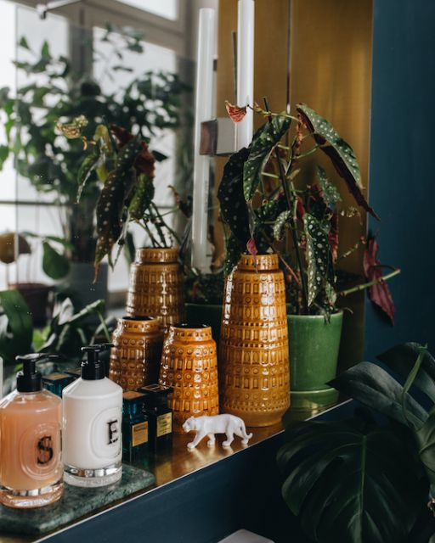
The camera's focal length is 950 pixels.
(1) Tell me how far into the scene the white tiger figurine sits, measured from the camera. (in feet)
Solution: 4.5 feet
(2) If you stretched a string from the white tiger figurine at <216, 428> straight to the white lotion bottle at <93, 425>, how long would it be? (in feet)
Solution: 0.7 feet
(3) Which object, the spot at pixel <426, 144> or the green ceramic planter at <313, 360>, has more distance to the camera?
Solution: The spot at pixel <426, 144>
